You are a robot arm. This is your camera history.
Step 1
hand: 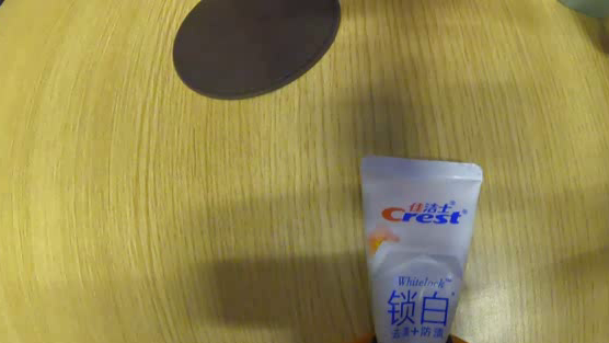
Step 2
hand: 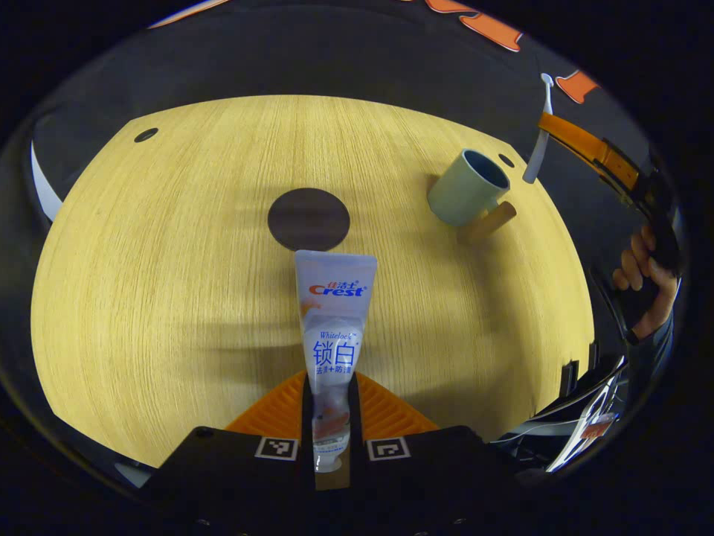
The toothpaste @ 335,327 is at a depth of 12 cm.
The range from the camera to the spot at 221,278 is 20 cm.
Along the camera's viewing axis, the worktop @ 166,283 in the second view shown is 18 cm out.
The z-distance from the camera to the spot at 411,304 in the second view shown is 24 cm.
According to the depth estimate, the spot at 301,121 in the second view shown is 33 cm from the camera.
